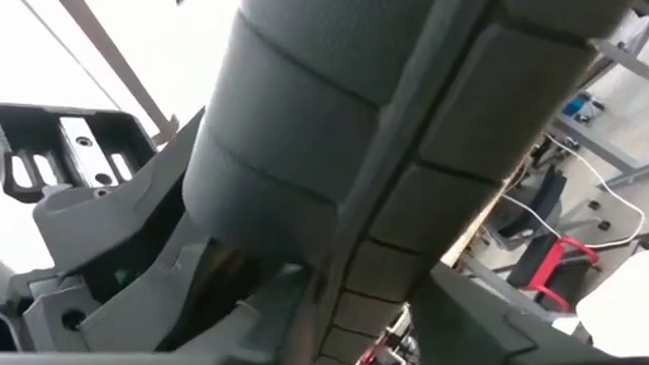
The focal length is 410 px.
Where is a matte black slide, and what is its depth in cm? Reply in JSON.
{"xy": [401, 72], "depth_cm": 6.4}
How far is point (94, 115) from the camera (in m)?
0.16
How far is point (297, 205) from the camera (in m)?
0.08
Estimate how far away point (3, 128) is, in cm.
14.1
